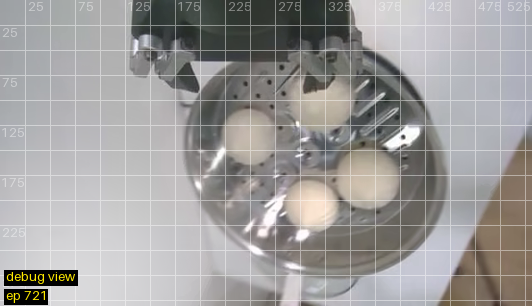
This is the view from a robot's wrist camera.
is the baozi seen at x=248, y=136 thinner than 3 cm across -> nope
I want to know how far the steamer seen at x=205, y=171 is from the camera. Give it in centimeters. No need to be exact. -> I'd estimate 38 cm.
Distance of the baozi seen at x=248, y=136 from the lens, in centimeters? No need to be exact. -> Estimated at 35 cm.
